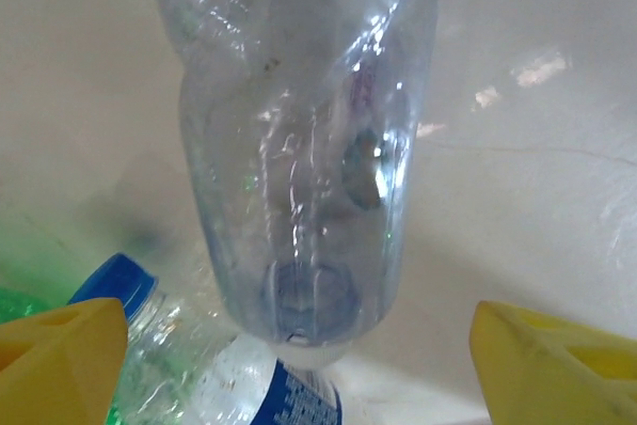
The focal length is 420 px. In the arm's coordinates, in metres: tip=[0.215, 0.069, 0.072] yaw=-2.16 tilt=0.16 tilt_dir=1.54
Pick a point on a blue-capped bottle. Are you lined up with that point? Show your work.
Blue-capped bottle: at (114, 283)
Where the gripper would land: (319, 197)
Offset right in the image ≈ -0.070 m
Offset up in the image ≈ -0.034 m
Image right, in the arm's axes = (cos(yaw), sin(yaw)) = (cos(-2.16), sin(-2.16)) = (-0.556, -0.831)
Image up, in the arm's axes = (-sin(yaw), cos(yaw)) = (0.831, -0.556)
Move = offset right * image right + offset up * image up = -0.070 * (-0.556, -0.831) + (-0.034) * (0.831, -0.556) = (0.011, 0.077) m
Target = tip + move = (0.215, 0.069) + (0.011, 0.077) = (0.226, 0.146) m
Length of the move = sqrt(0.011^2 + 0.077^2) = 0.078 m
Lined up (within 0.02 m)? 0.078 >= 0.02, so no
